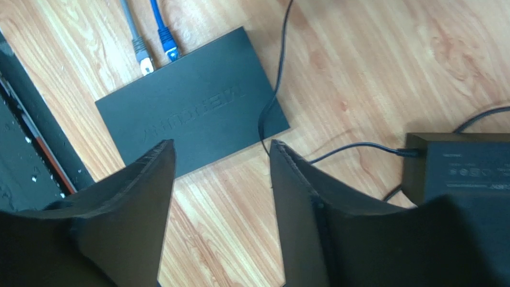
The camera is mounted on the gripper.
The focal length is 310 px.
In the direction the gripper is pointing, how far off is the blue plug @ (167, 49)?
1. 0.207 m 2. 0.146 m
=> 2.
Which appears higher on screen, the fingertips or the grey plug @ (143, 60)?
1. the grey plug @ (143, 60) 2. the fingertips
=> 1.
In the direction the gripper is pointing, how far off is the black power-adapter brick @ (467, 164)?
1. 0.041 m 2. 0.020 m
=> 1.
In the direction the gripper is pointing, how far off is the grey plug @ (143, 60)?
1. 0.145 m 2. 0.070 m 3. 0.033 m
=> 1.
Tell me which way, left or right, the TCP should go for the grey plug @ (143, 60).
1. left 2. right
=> 1.
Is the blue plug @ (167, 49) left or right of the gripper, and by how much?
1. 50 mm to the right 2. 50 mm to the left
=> 2.
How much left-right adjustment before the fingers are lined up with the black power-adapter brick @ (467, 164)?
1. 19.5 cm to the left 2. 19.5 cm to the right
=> 2.
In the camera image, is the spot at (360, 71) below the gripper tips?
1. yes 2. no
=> 2.
